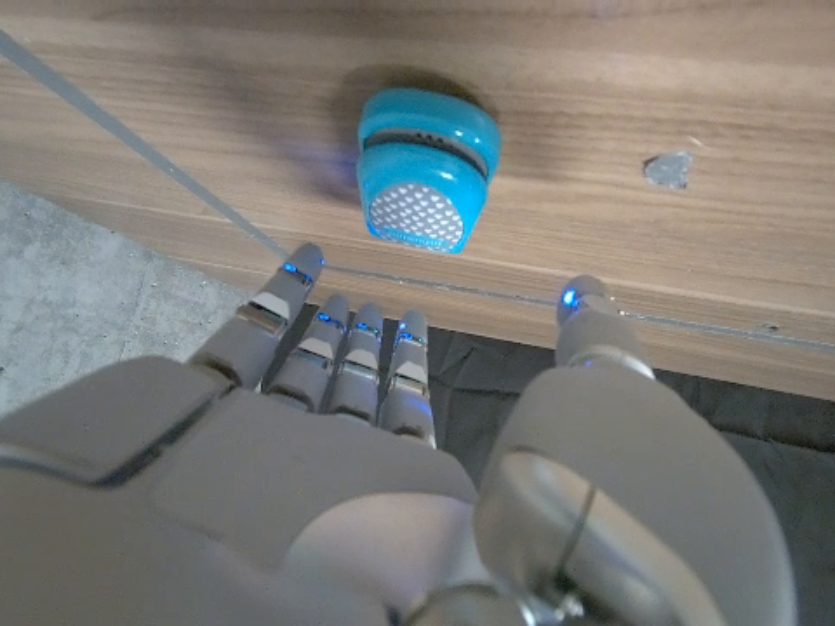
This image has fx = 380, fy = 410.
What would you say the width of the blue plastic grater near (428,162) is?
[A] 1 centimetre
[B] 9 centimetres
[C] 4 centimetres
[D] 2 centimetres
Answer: C
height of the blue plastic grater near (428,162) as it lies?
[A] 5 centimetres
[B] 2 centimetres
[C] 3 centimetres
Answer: C
